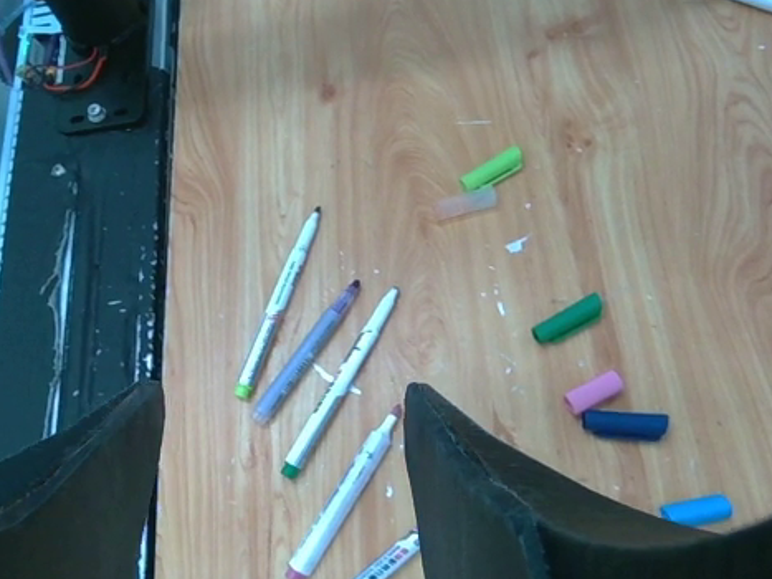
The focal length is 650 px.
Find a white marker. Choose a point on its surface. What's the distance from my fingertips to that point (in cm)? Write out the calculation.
Where the fingertips would meet: pixel (281, 400), depth ≈ 14.9 cm
White marker: pixel (331, 402), depth ≈ 37.3 cm
Forward = object depth - fingertip depth = 37.3 - 14.9 = 22.4 cm
Right of the fingertips ≈ 1.9 cm
Down from the fingertips ≈ 3.1 cm
Total distance = √(forward² + right² + down²) = √(22.4² + 1.9² + 3.1²) = 22.7 cm
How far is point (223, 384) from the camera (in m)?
0.398
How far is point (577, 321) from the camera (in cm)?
36.2
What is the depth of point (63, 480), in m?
0.090
